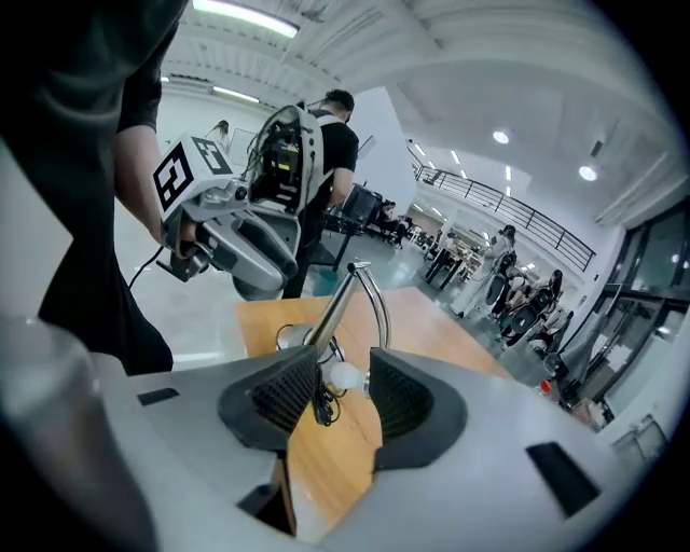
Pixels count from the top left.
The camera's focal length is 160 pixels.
**Tell me: point (242, 256) or point (485, 355), which is nearer the camera?**
point (242, 256)

**need distance point (461, 293) to point (201, 257)
No need to be exact. Write numbers in words.**
two hundred eighty-three centimetres

**Looking at this photo, what's the depth of point (202, 235)? No need to be exact. Write numbers in words.**
fourteen centimetres

**Can you tell how far point (466, 366) is from the camera? No need to be exact. Write numbers in words.**
fifty-two centimetres

**Looking at this photo, what's the depth of point (461, 293)? No need to be exact. Write numbers in words.**
two hundred sixteen centimetres

**please estimate depth for point (374, 202)
No need to be exact. Write numbers in words.**
three hundred sixty-four centimetres

**What distance separates point (201, 257) from the camera? No need to be exact. Write numbers in words.**
sixteen centimetres

**Kindly provide the distance between point (242, 256) and point (466, 366). No need to be exact. Write numbers in words.**
eighty-one centimetres

